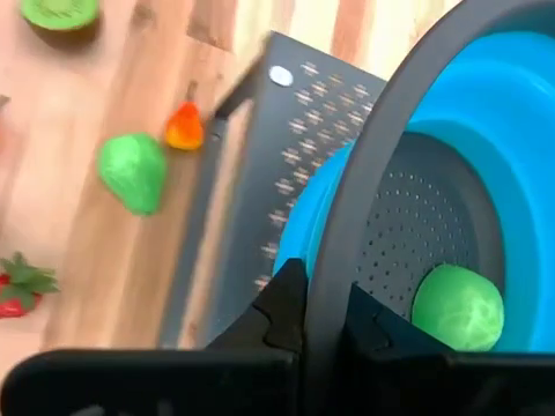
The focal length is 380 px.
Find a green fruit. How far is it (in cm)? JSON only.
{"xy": [133, 165], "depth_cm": 27.1}
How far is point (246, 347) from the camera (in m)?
0.058
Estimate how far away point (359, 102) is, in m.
0.205
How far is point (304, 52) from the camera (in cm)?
19.5
